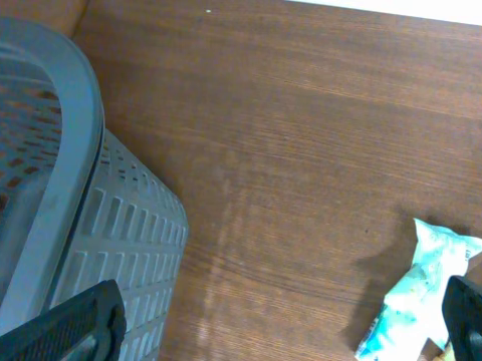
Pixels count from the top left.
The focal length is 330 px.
**Question:** How far forward along the approach axis does the grey slatted basket located at 75,224 sit relative to the gripper's fingertips, in mm?
**Answer:** 58

**Question:** In the left-right direction, how far is the grey slatted basket located at 75,224 from the fingers, in mm? Positive means right.
**Answer:** -99

